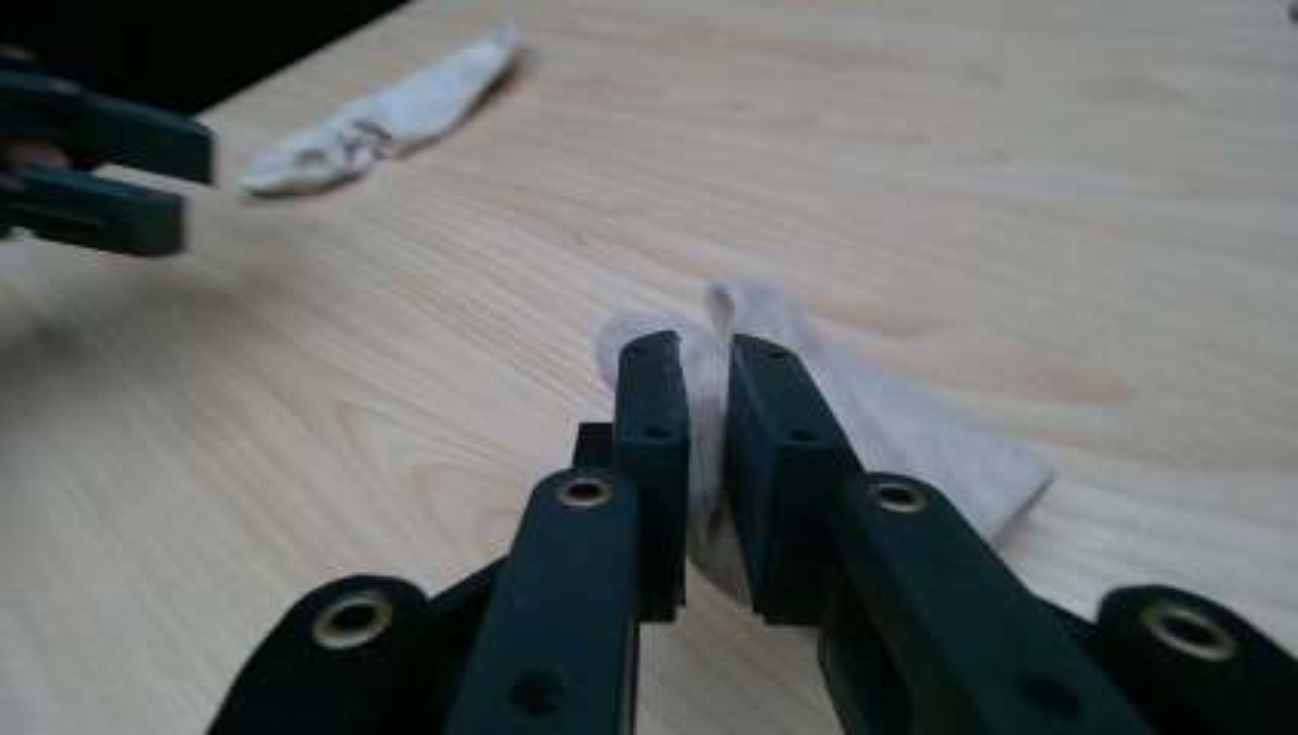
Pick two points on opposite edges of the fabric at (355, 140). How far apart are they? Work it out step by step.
Physical size ≈ 14.9 cm
Edge pixels: (255, 192), (508, 62)
Size in the image = √((508 - 255)² + (192 - 62)²) = 284 px
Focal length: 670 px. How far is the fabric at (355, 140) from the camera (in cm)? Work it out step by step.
Distance = focal length × physical size / size in the image = 670 × 14.9 / 284 = 35.2 cm
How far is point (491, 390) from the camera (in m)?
0.218
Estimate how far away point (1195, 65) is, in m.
0.274
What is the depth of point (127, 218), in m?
0.206
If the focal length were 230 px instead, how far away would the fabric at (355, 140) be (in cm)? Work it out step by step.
Distance = focal length × physical size / size in the image = 230 × 14.9 / 284 = 12.1 cm
